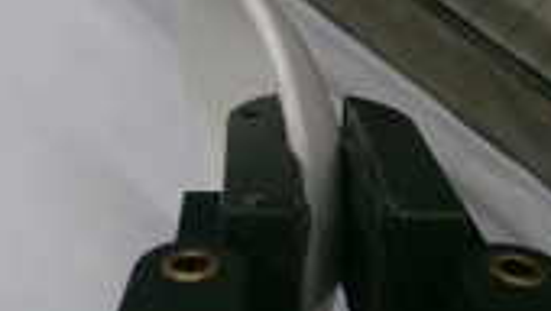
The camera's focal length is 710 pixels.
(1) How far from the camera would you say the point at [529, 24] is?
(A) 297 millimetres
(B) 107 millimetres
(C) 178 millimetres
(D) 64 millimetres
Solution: C
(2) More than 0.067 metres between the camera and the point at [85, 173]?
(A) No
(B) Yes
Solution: B
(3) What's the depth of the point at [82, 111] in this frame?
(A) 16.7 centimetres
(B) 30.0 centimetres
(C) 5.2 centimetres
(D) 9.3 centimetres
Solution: A
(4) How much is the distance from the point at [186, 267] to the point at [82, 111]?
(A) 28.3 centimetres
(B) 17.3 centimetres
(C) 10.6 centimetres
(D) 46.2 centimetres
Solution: C
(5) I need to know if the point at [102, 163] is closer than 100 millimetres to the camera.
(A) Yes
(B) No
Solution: B
